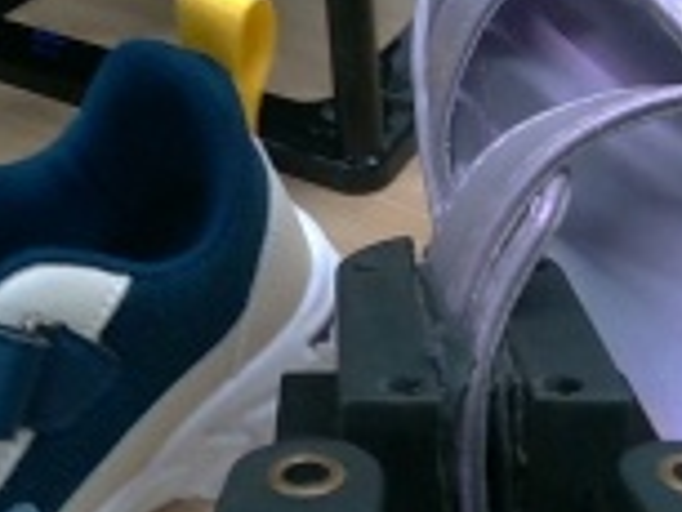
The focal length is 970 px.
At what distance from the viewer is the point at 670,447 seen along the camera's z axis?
0.07m

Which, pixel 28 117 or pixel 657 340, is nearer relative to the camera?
pixel 657 340

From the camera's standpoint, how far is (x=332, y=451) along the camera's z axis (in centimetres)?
7.6

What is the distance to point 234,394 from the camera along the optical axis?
9.40 inches

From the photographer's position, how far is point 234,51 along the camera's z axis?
0.23m

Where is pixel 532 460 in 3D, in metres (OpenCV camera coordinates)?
(0.016, 0.017, 0.079)

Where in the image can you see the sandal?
(661, 82)

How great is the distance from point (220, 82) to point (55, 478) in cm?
9.5

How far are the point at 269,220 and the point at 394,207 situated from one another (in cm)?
11.5

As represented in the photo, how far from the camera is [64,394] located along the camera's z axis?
194 millimetres

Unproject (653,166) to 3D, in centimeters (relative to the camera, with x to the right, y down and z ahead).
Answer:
(4.0, -1.1, 12.3)

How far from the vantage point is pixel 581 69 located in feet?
0.42

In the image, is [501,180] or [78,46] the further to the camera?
[78,46]

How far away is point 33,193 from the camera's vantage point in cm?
24.2

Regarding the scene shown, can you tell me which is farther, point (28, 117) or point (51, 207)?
point (28, 117)

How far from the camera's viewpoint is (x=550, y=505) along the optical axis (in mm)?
80

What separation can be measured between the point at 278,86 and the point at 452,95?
0.28m

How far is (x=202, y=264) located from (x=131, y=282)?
0.061 ft
